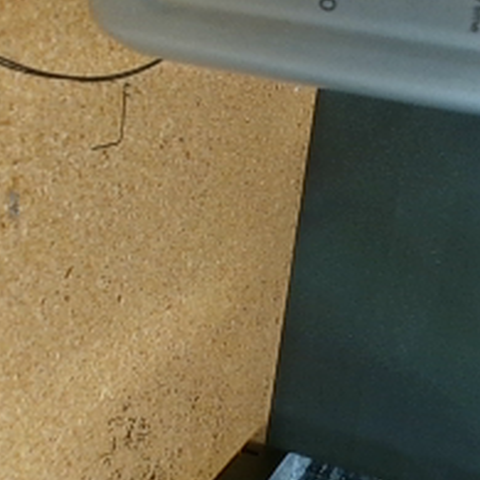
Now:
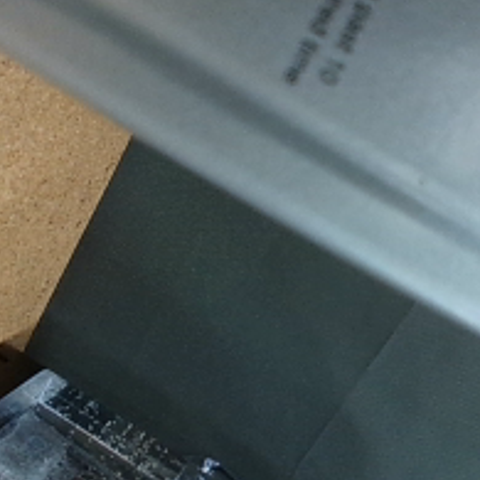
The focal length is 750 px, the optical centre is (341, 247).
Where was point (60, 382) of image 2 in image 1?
[304, 461]
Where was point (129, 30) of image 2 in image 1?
[385, 40]
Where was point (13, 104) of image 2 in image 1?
[214, 227]
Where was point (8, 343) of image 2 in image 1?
[253, 440]
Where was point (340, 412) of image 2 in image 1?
out of view
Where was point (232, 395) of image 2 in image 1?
[453, 428]
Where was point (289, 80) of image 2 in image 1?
[474, 29]
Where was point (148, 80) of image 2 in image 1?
[401, 61]
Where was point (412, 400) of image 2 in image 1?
out of view
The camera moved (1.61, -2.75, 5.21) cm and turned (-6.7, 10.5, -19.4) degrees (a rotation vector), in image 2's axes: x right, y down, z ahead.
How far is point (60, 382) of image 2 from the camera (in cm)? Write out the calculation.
In image 1: (304, 461)
Lens distortion: small
Without the rotation = (304, 461) rotated by (6.7, -10.5, 19.4) degrees = (113, 328)
Parallax in y = 328 − 382 = -54 px
Pixels from centre = 328 − 247 = 81 px
Depth = (focal length × move down − pixels from centre × move ahead) / parallax = (750 × (-2.75) − 81 × 5.21) / (-54) = (-2062.5 − 422.01) / (-54) = -2484.51 / (-54) = 46.0 cm
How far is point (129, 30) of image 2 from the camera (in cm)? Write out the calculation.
In image 1: (385, 40)
Lens distortion: small
Without the rotation = (385, 40) rotated by (6.7, -10.5, 19.4) degrees = (333, -52)
Parallax in x = 333 − 129 = 204 px
Pixels from centre = 333 − 341 = -8 px
Depth = (focal length × move right − pixels from centre × move ahead) / parallax = (750 × 1.61 − (-8) × 5.21) / 204 = (1207.5 − (-41.68)) / 204 = 1249.18 / 204 = 6.1 cm
